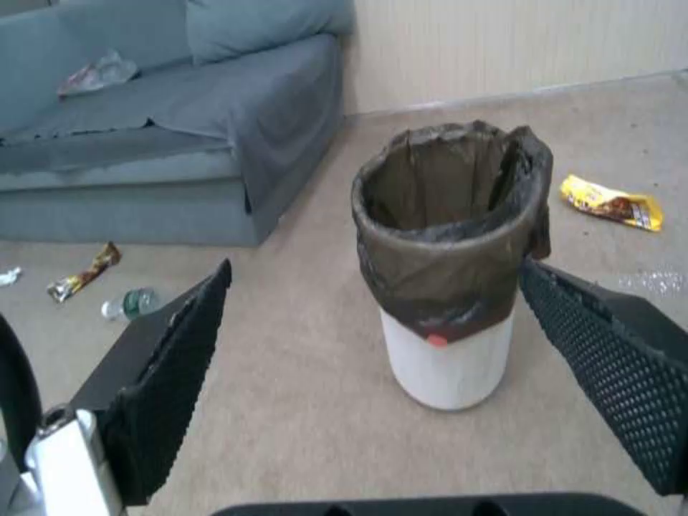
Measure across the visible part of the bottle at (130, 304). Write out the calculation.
Actual size ≈ 15.2 cm
Opposite edges: (103, 316), (156, 294)
Size in pixels = √((156 − 103)² + (316 − 294)²) = 57 px
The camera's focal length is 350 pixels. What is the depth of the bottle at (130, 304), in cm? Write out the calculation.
Depth = focal length × actual size / size in pixels = 350 × 15.2 / 57 = 93.3 cm
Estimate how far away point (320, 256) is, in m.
0.91
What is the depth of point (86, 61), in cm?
171.9
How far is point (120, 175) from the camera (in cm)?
101.8
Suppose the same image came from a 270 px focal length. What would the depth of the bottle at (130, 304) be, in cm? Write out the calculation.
Depth = focal length × actual size / size in pixels = 270 × 15.2 / 57 = 72.0 cm
